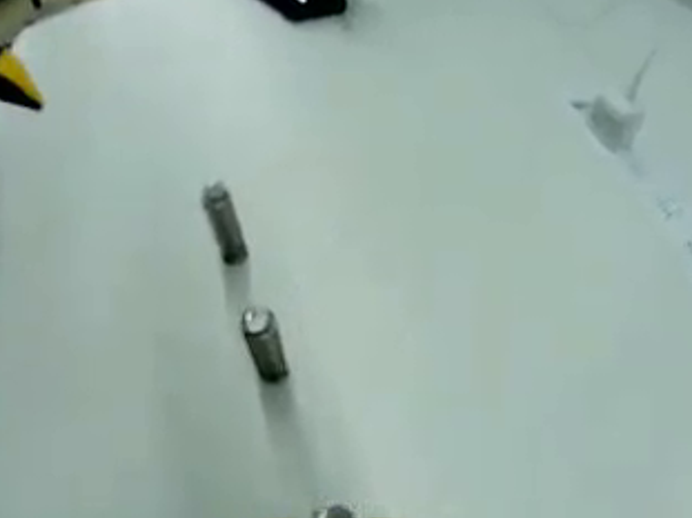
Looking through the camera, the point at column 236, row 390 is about 225mm away.
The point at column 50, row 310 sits 250mm from the camera.
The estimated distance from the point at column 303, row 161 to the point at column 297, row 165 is 6mm.
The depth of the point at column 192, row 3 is 493mm.
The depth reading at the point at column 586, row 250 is 279mm.
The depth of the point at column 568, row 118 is 360mm.
